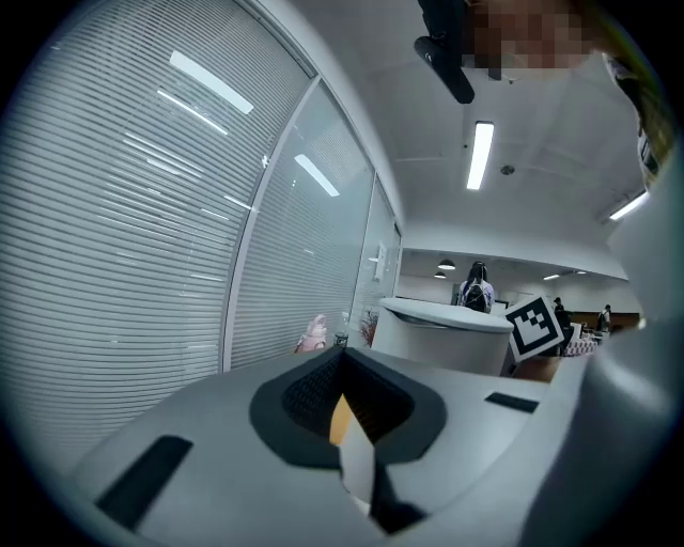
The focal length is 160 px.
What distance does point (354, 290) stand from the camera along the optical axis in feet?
4.663

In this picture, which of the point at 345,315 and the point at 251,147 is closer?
the point at 251,147

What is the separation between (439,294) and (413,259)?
1336mm

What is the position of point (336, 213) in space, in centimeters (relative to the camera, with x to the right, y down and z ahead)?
(-4.4, -39.1, 103.6)

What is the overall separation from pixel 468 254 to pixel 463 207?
1.015 meters

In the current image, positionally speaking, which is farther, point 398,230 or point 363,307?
point 398,230

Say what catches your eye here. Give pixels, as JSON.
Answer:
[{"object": "thin pale wedge", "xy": [358, 470]}]

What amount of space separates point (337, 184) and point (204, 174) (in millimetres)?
796

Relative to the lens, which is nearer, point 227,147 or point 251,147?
point 227,147

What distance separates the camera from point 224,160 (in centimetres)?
41.8

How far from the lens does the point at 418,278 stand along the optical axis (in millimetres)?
4661

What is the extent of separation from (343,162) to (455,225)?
2960mm

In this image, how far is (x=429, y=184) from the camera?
2.814 m

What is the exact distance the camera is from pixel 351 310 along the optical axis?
1.421 metres

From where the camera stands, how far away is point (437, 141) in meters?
1.883

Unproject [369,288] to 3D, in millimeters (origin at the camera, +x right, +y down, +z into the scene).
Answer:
(291, 189, 1754)

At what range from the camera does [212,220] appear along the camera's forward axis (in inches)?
17.16

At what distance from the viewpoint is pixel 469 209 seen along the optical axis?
2.761 meters
